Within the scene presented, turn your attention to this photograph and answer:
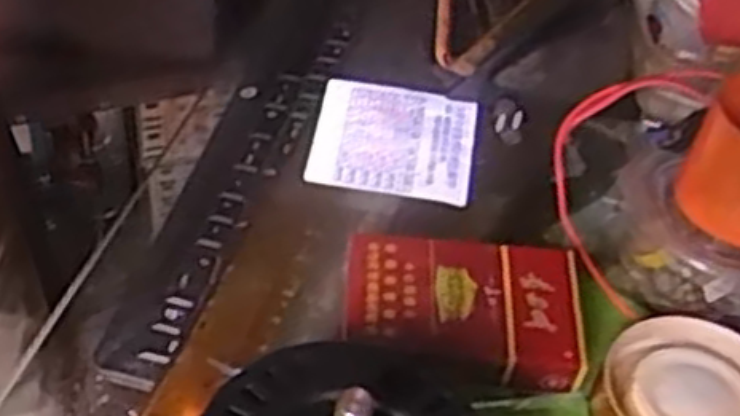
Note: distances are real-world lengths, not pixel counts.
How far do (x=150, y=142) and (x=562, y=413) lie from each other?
2.654 ft

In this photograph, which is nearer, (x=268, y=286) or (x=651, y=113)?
(x=268, y=286)

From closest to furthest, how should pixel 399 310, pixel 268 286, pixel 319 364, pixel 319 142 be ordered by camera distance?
1. pixel 319 364
2. pixel 399 310
3. pixel 268 286
4. pixel 319 142

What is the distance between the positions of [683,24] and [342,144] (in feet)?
0.51

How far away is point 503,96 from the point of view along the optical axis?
51.3 centimetres

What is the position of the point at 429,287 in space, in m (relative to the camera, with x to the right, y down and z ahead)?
(0.022, 0.031, 0.408)

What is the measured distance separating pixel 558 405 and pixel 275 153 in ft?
0.93

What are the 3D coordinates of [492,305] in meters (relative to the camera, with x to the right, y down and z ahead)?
(0.045, 0.037, 0.406)

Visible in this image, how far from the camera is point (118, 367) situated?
525 mm

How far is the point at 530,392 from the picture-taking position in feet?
1.30

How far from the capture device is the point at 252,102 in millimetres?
676

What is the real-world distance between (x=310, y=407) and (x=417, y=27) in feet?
1.79

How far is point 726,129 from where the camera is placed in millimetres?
397

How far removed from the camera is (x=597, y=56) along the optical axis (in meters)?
0.53

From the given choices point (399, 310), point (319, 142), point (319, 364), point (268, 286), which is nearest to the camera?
point (319, 364)

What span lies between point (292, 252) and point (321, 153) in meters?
0.05

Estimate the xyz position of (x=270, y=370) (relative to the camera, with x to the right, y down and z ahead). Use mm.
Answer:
(-30, 49, 314)

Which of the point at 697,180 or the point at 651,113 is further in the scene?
the point at 651,113

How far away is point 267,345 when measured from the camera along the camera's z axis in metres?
0.43

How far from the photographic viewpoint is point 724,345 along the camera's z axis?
16.04 inches

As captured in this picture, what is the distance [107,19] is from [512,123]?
0.60 meters

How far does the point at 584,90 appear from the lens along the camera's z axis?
0.52 m
